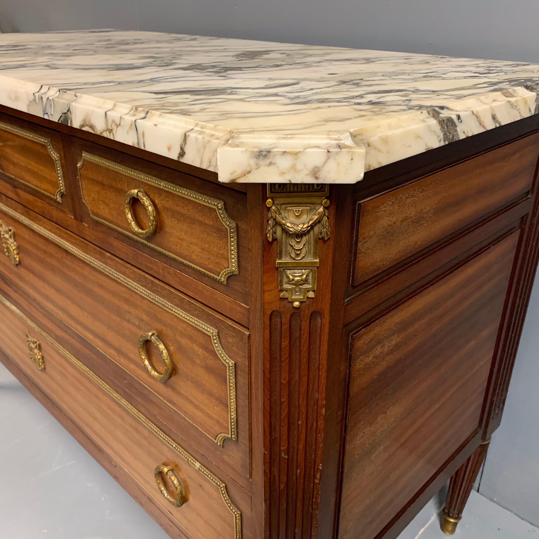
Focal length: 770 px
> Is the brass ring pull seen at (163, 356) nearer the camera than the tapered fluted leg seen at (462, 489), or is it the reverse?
the brass ring pull
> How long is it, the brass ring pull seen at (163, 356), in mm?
66mm
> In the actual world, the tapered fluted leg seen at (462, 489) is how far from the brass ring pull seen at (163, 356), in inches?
27.0in
